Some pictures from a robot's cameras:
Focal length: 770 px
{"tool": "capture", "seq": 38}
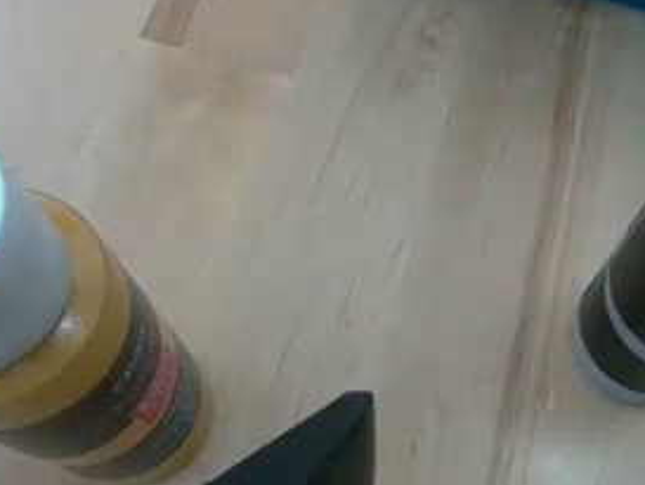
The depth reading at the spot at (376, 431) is 18 cm.
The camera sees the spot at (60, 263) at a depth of 11 cm.
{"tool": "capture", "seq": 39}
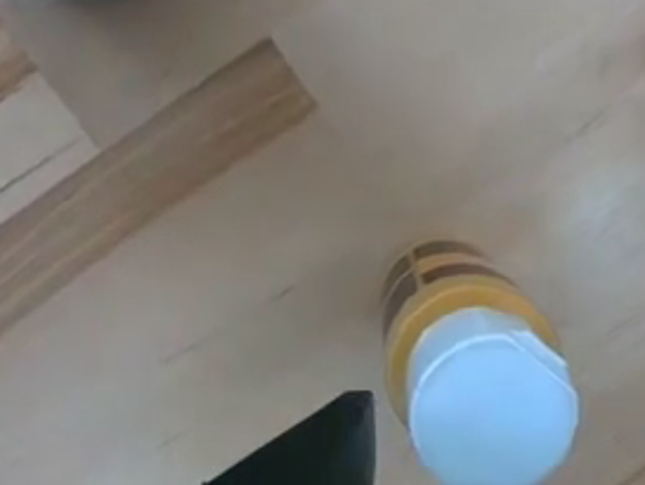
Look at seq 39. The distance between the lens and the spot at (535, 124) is 21 cm.
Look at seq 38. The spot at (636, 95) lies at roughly 21 cm from the camera.
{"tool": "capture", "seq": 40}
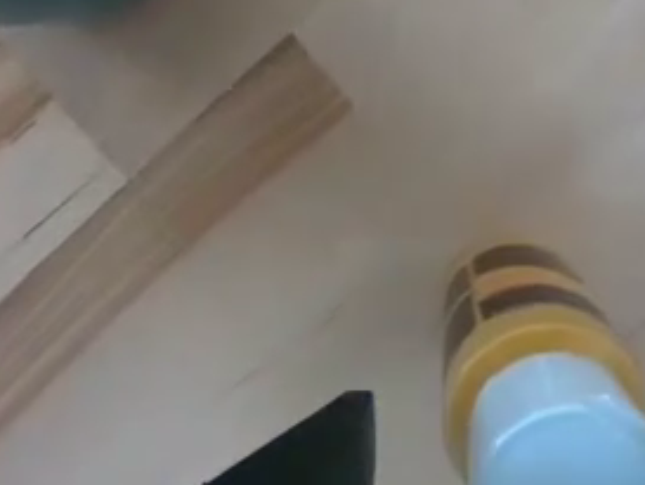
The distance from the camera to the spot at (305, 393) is 20 cm.
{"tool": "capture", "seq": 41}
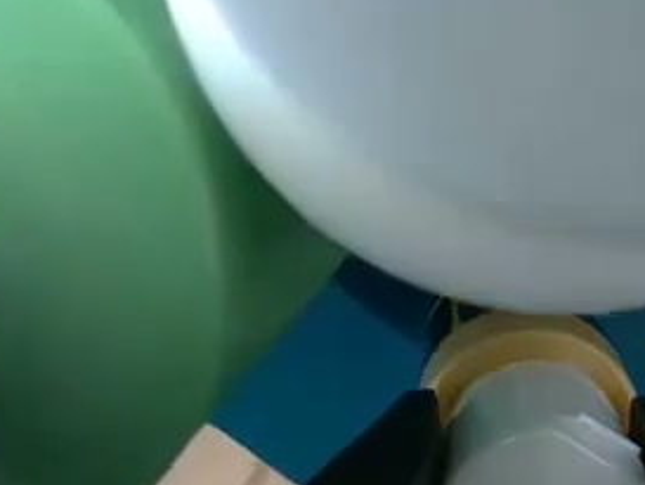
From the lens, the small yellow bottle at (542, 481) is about 8 cm away.
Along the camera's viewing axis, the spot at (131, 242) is 5 cm out.
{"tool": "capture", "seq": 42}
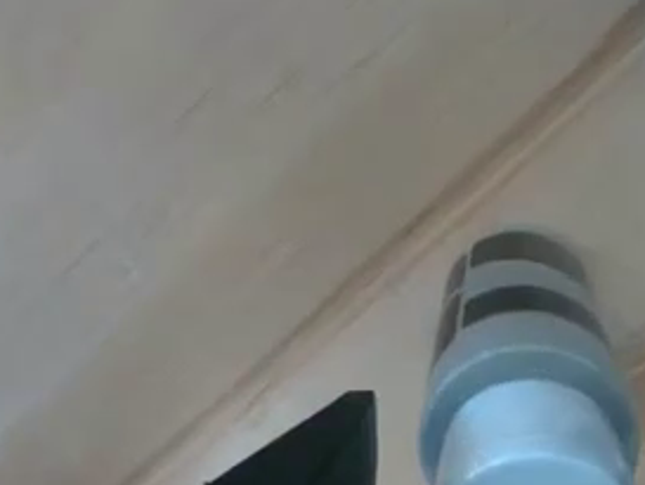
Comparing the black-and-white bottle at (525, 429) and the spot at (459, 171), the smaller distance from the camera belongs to the black-and-white bottle at (525, 429).
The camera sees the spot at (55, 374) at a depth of 21 cm.
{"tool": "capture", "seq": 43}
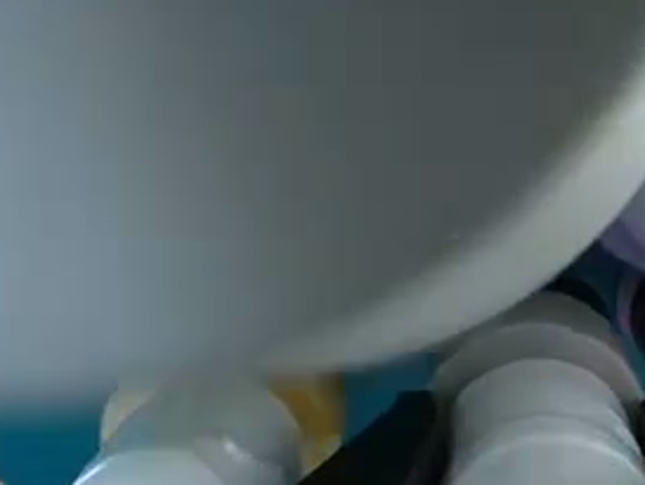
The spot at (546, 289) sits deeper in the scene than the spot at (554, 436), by 4 cm.
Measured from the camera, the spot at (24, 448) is 13 cm away.
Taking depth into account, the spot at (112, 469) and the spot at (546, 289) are 7 cm apart.
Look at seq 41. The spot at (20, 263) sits 5 cm from the camera.
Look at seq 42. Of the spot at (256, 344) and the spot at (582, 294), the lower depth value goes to the spot at (582, 294).
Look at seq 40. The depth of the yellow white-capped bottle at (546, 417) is 9 cm.
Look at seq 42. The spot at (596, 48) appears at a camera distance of 16 cm.
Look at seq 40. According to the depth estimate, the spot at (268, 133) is 19 cm from the camera.
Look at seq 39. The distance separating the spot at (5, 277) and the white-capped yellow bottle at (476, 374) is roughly 15 cm.
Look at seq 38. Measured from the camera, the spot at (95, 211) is 21 cm away.
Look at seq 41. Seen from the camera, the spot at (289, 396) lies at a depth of 15 cm.
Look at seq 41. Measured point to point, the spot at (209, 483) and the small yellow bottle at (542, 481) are 15 cm apart.
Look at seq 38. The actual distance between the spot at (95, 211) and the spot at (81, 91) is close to 4 cm.
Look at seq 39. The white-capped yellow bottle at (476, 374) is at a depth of 12 cm.
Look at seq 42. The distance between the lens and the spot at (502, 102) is 17 cm.
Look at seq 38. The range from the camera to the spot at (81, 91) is 22 cm.
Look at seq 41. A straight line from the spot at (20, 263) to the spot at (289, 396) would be 10 cm long.
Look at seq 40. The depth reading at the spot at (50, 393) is 21 cm.
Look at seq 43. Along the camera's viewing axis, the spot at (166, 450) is 8 cm out.
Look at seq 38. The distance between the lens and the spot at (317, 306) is 19 cm.
